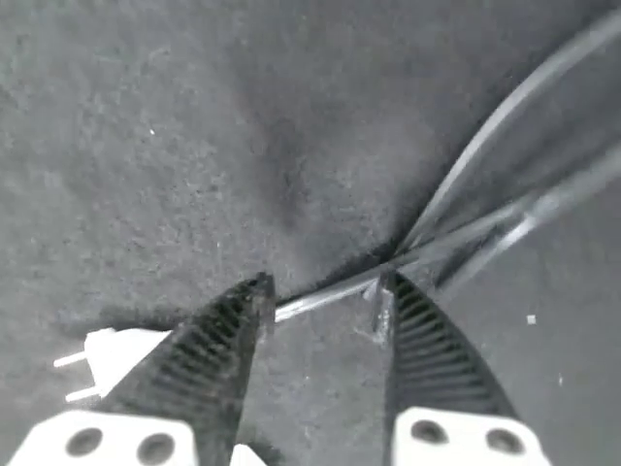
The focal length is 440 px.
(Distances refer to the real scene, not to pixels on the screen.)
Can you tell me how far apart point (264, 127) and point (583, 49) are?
0.255 feet

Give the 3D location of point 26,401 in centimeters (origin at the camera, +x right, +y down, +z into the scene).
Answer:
(-11.2, 7.0, 17.7)

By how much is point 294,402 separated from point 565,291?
0.343 feet

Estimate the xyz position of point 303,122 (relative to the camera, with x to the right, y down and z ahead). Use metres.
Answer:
(0.000, -0.027, 0.113)

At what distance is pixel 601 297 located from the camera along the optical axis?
142 mm

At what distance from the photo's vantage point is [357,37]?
0.336ft

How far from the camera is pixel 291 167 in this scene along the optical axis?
0.394 ft

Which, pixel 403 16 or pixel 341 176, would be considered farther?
pixel 341 176

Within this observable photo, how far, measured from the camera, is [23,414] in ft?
0.59

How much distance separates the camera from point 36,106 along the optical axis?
112mm

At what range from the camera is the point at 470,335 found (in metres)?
0.15

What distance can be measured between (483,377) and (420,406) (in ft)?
0.05

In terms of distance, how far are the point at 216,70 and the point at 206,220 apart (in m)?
0.04

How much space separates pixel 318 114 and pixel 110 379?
122 millimetres

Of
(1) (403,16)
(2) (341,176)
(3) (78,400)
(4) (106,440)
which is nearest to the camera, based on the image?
(4) (106,440)

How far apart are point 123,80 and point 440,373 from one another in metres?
0.10

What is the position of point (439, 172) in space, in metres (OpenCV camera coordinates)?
(0.036, -0.015, 0.120)

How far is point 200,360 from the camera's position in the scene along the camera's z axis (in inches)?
3.71

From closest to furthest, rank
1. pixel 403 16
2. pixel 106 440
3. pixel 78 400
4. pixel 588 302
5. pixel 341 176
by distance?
1. pixel 106 440
2. pixel 403 16
3. pixel 341 176
4. pixel 588 302
5. pixel 78 400

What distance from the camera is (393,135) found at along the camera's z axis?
115 mm

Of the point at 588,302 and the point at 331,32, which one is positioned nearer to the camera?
the point at 331,32

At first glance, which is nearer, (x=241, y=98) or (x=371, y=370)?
(x=241, y=98)

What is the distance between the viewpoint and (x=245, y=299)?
0.12 meters
